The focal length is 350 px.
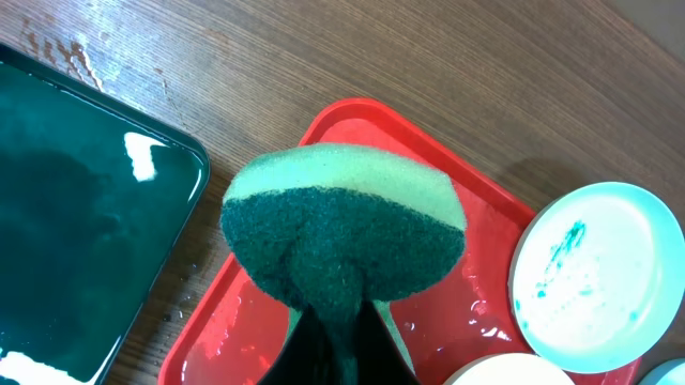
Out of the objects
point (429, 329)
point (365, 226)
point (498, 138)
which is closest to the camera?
point (365, 226)

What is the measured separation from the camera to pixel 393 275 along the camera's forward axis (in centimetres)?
8.3

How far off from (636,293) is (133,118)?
0.496 metres

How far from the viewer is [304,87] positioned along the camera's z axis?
0.300m

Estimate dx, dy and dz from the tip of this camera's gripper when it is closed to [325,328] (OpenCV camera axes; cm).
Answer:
(-0.3, -0.2, -1.4)

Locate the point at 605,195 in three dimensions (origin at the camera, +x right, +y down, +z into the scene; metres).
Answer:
(0.250, 0.002, 0.328)

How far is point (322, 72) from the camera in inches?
11.99

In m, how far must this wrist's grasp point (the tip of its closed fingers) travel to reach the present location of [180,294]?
0.218

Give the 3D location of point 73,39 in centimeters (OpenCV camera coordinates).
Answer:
(-20.4, -11.7, 26.0)

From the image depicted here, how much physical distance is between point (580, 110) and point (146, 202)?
429mm

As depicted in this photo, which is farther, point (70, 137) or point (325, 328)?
point (70, 137)

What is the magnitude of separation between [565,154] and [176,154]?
37.5 cm

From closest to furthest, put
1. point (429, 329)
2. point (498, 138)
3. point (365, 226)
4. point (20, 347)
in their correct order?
point (365, 226), point (20, 347), point (429, 329), point (498, 138)

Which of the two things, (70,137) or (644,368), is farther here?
(644,368)

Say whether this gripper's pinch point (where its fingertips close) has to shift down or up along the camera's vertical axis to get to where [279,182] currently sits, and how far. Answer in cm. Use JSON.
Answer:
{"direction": "up", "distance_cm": 3.6}

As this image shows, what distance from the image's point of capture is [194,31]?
28.1 cm

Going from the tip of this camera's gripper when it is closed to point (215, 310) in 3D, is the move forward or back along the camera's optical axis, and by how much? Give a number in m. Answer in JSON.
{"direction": "forward", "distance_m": 0.177}

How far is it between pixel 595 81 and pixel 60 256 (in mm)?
524

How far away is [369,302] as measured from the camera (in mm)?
87

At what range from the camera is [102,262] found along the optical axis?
0.832 feet

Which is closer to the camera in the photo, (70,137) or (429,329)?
(70,137)

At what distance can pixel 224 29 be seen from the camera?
0.287 meters

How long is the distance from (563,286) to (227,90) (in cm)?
36.1

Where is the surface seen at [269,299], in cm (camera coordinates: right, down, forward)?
(-6.0, 8.7, 28.2)

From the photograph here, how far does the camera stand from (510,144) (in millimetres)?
346

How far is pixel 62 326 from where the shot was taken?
24.7cm

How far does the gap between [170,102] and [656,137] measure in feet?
1.669
